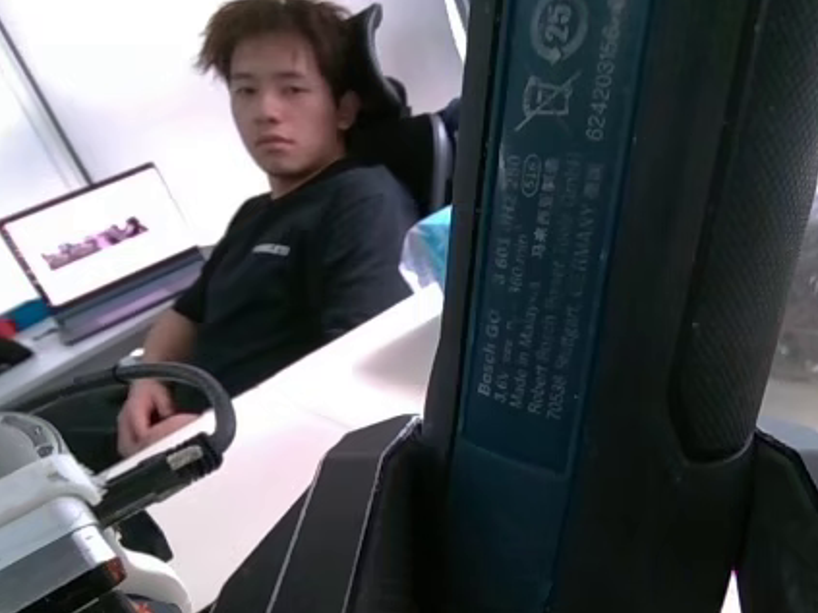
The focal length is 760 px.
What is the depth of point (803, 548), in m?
0.071
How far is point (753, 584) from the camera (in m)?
0.081
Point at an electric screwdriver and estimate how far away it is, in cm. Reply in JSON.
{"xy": [650, 91], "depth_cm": 6.0}
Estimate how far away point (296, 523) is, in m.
0.070
